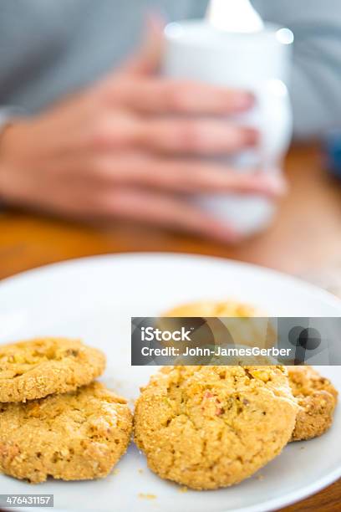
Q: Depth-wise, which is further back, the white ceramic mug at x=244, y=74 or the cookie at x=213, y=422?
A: the white ceramic mug
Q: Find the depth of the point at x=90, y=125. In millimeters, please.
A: 564 mm
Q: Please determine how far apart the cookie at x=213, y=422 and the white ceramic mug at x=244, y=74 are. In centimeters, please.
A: 22 cm
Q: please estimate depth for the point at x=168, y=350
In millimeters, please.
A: 377 mm
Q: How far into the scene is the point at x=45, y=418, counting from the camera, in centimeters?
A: 35 cm
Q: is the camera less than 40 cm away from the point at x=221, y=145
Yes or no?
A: no
